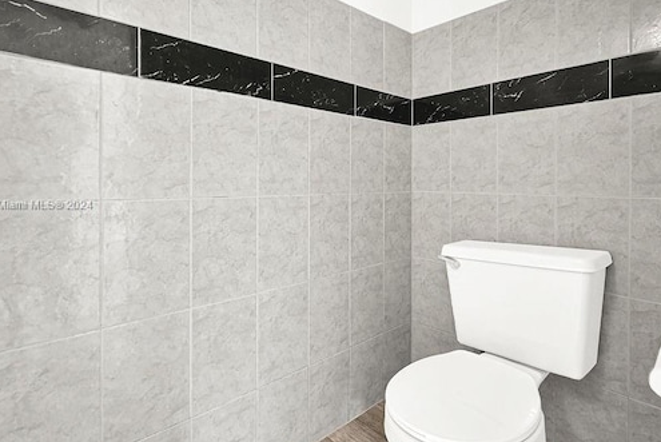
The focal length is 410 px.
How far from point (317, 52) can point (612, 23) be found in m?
1.06

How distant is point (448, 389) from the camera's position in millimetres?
1204

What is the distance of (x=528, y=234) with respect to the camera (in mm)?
1605

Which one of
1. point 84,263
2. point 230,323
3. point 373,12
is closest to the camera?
point 84,263

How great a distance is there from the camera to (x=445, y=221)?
6.18ft

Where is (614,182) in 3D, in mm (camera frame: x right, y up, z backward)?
(985, 135, -1378)

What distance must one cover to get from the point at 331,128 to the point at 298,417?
114 cm

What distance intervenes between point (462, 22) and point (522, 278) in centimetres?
114

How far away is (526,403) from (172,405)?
1029 millimetres

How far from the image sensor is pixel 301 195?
157cm

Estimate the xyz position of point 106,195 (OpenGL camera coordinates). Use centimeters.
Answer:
(-60, 7, -113)

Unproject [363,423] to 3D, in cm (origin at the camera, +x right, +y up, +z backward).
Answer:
(15, -88, -182)

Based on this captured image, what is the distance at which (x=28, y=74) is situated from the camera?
3.28 feet

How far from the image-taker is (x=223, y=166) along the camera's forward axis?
1.34 m

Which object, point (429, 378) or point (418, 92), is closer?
point (429, 378)

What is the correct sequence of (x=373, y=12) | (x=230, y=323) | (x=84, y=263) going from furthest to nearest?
(x=373, y=12) → (x=230, y=323) → (x=84, y=263)

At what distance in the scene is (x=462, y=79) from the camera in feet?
5.86

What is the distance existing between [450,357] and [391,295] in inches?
23.0

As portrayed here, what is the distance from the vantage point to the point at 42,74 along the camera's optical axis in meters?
1.02

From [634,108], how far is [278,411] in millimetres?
1644

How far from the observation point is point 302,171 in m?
1.56

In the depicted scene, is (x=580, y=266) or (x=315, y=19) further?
(x=315, y=19)
